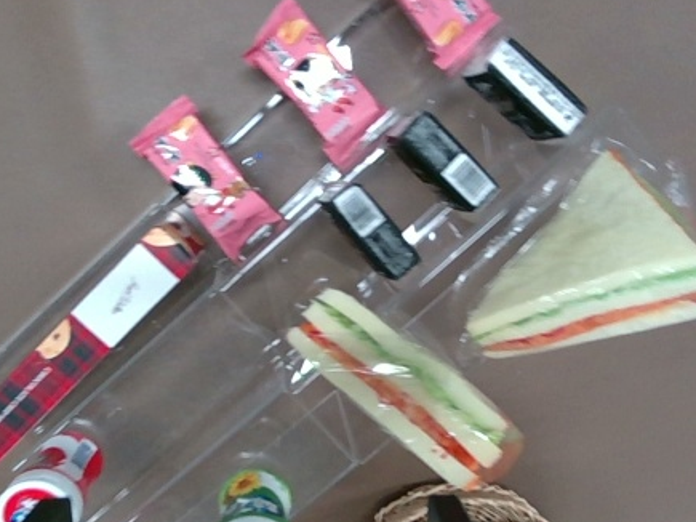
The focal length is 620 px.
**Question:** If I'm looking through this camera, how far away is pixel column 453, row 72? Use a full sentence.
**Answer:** Measured from the camera, pixel column 453, row 72 is 53.1 cm away.

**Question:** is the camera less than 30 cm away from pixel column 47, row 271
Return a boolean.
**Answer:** false

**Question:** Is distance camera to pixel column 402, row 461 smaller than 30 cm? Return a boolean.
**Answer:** false

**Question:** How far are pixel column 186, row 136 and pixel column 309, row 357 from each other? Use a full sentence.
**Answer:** Measured point to point, pixel column 186, row 136 and pixel column 309, row 357 are 19.9 cm apart.

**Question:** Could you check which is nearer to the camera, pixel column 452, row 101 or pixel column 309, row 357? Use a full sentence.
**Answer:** Of the two, pixel column 452, row 101 and pixel column 309, row 357, the one nearest the camera is pixel column 309, row 357.

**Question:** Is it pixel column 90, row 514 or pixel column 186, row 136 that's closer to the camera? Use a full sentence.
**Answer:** In this photo, of pixel column 90, row 514 and pixel column 186, row 136, the one closer to the camera is pixel column 186, row 136.

